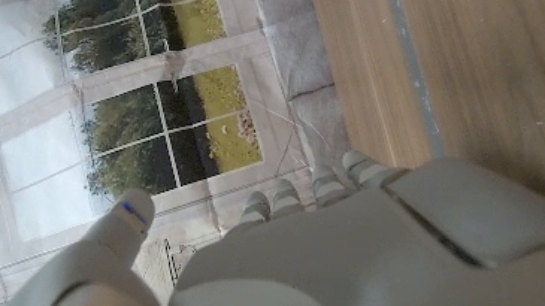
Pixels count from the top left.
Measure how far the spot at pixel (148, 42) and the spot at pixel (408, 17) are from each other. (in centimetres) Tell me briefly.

distance from the spot at pixel (148, 42) to the spot at pixel (408, 17) is roughly 38.7 cm

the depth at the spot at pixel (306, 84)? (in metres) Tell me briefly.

In this image, the depth of the spot at pixel (306, 84) is roughly 0.513 m.

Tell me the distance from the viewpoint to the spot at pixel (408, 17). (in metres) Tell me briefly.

From the lens, the spot at pixel (408, 17) is about 0.239 m away.

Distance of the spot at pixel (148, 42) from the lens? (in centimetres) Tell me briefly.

From where the picture was taken, the spot at pixel (148, 42) is about 48.9 cm away.

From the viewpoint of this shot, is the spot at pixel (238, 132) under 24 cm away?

No

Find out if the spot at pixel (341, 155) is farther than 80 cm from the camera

No

